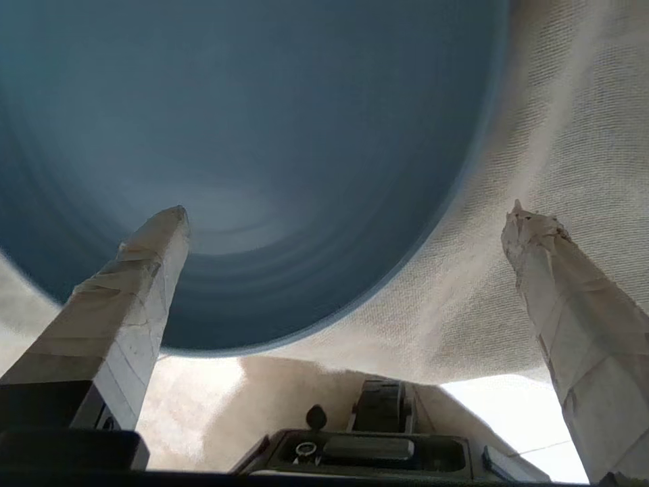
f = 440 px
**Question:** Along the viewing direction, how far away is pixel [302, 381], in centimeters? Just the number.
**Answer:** 69.6

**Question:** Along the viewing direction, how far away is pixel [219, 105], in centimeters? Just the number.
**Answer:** 14.3

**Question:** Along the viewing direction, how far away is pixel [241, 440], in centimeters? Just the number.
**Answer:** 76.0

